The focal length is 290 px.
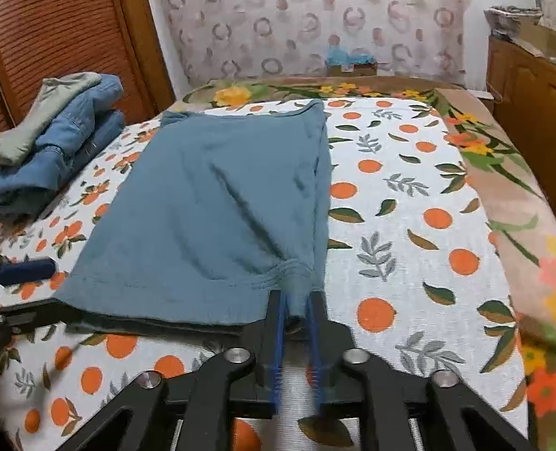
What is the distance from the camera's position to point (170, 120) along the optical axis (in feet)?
1.258

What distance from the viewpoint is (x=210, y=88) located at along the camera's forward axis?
1.393 meters

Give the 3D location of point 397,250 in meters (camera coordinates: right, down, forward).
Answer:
(0.073, 0.015, 0.174)

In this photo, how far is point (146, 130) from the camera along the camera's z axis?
1.398 ft

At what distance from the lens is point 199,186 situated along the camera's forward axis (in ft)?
0.804

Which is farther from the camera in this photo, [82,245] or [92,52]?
[92,52]

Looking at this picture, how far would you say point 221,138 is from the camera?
0.305 m

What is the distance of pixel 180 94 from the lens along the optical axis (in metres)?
2.259

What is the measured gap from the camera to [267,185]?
22.8cm

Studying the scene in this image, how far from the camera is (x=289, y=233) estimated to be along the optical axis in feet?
0.598

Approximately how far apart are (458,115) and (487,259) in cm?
103.1

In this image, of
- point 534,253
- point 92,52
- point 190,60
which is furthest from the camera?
point 190,60

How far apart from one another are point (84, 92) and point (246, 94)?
3.377 ft

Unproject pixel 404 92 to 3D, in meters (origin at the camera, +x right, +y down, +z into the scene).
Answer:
(0.530, -0.572, 1.115)

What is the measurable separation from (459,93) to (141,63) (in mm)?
1516

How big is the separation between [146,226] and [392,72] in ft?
6.626

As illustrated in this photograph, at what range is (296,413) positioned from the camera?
12.0 cm

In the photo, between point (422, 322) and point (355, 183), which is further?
point (355, 183)

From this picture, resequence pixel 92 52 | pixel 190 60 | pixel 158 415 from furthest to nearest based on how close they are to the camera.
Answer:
pixel 190 60, pixel 92 52, pixel 158 415

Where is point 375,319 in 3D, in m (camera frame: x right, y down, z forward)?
(0.050, 0.049, 0.145)

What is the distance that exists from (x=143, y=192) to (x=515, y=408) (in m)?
0.308

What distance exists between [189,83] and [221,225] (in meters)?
2.424
